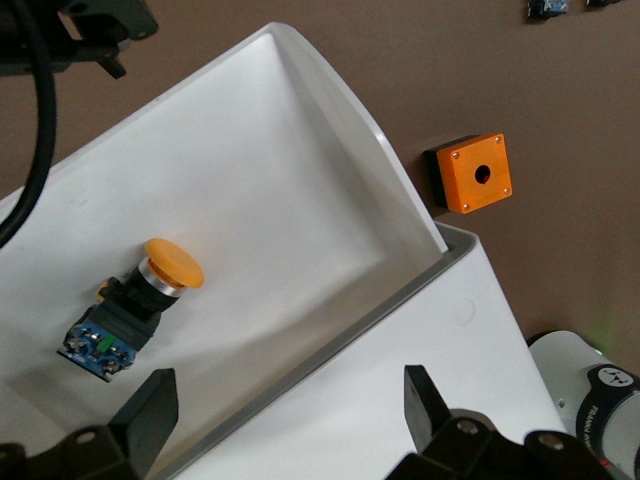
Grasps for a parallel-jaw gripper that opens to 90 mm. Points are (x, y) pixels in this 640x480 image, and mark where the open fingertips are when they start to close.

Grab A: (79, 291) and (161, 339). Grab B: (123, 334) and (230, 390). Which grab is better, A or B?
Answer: A

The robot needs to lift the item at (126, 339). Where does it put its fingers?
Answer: [[81, 279], [169, 337]]

